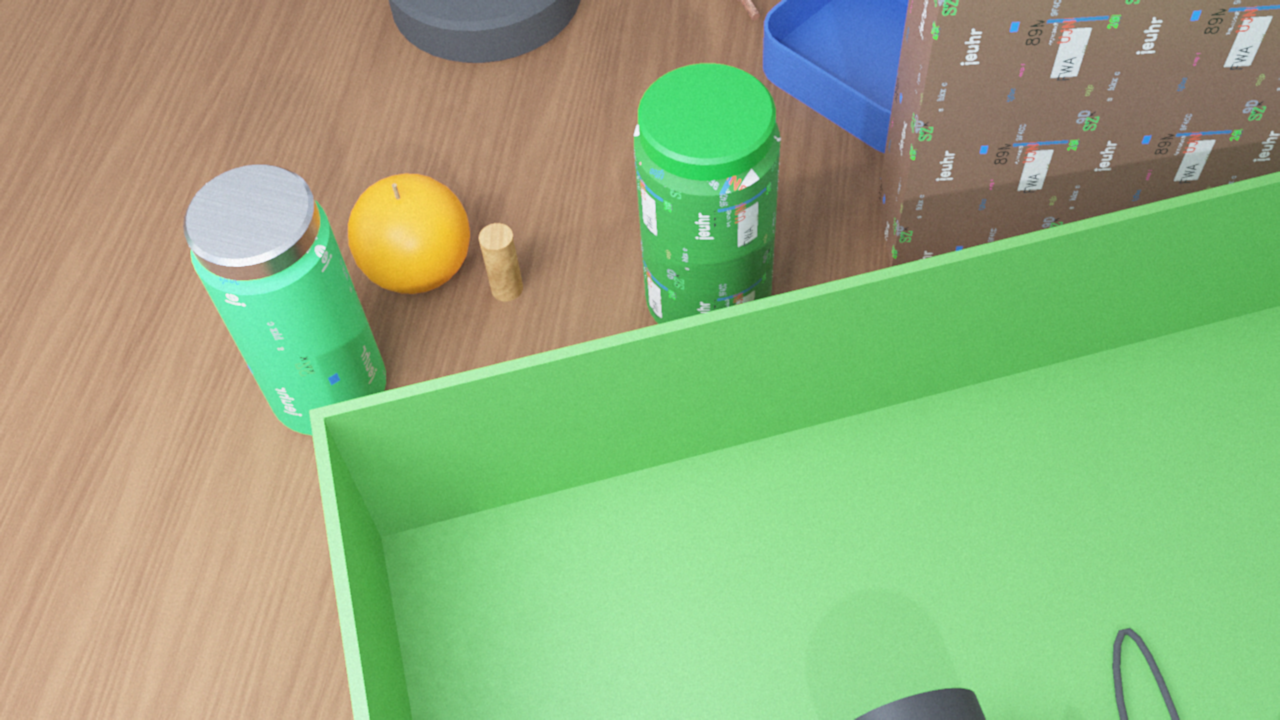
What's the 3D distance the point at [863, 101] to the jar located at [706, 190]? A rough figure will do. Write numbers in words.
Eight inches
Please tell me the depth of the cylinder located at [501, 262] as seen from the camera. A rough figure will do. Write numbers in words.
Twenty-eight inches
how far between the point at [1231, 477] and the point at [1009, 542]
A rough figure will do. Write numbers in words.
Five inches
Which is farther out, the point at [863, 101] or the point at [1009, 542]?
The point at [863, 101]
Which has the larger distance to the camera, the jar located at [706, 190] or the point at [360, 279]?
The point at [360, 279]
